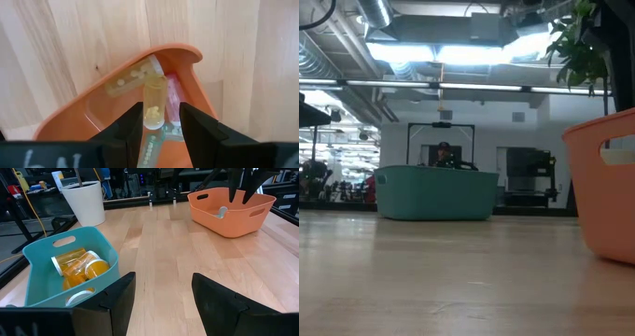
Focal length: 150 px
### Give me the fingertip distance to the orange bin at x=70, y=117.
The gap is 126 mm.

